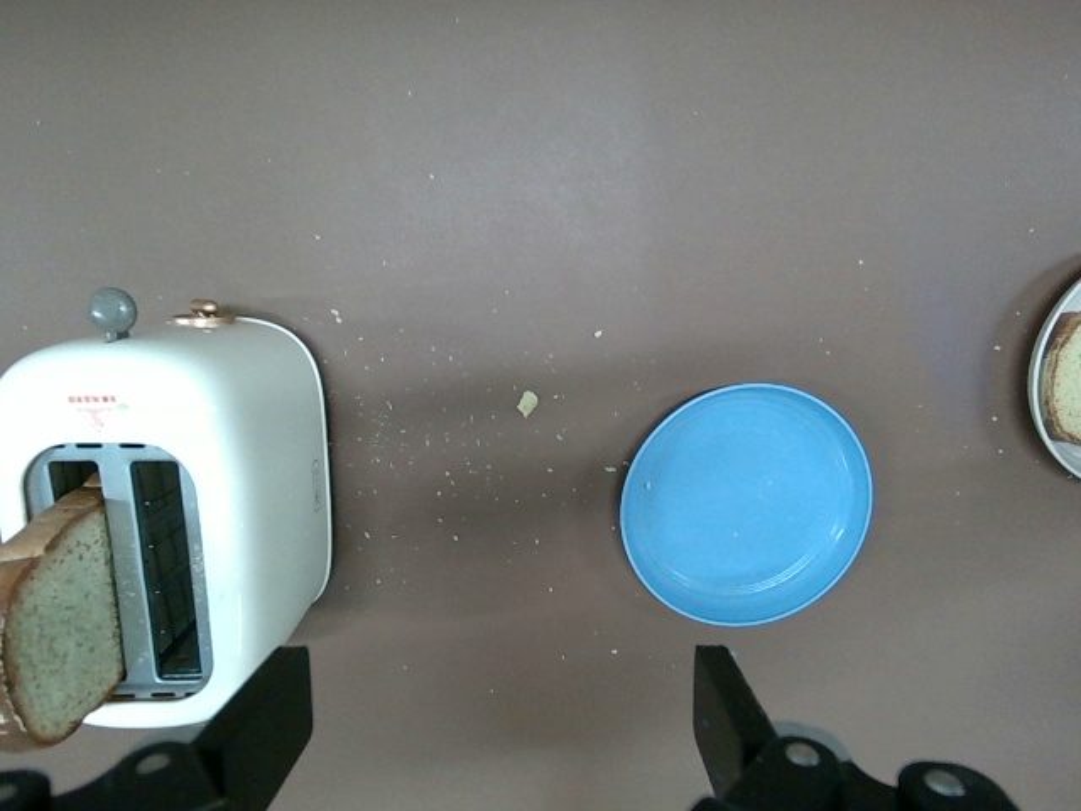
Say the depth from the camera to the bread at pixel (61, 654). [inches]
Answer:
12.4 inches.
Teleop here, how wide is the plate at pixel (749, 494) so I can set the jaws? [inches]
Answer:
7.7 inches.
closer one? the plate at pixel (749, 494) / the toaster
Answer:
The toaster.
